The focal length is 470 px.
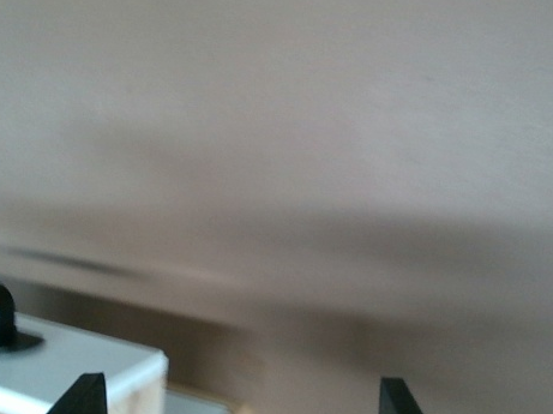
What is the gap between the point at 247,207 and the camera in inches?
14.64

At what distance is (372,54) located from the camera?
1.090ft

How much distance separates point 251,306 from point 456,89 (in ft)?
0.731

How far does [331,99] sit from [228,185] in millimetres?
106

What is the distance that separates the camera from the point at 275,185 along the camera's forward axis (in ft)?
1.190

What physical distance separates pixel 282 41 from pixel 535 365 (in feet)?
0.955

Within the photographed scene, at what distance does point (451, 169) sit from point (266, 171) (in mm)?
136

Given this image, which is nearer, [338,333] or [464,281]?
[464,281]

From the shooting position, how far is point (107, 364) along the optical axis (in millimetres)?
252

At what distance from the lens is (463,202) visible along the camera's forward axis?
0.316 metres

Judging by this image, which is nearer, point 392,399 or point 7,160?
point 392,399

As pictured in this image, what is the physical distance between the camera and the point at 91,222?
0.425m

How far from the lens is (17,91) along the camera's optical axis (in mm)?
448

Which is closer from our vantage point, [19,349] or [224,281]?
[19,349]

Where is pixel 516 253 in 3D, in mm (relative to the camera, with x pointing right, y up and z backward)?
(160, -31, -306)

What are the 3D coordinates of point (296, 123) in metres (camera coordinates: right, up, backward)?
(0.015, 0.064, -0.354)

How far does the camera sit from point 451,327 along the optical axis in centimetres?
32.3

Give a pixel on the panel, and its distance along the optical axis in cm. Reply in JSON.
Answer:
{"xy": [23, 366], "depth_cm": 24.0}
